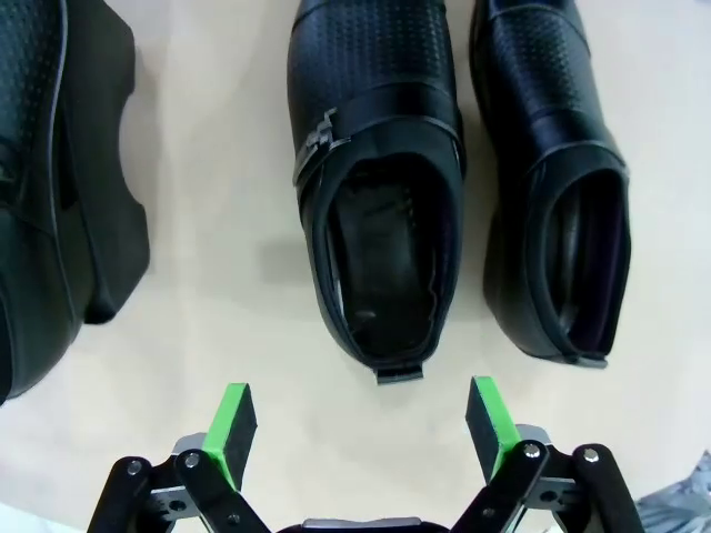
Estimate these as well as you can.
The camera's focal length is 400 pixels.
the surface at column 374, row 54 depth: 17.4 centimeters
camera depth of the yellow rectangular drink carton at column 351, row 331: not found
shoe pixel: column 378, row 222
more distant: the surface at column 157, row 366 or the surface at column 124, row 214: the surface at column 157, row 366
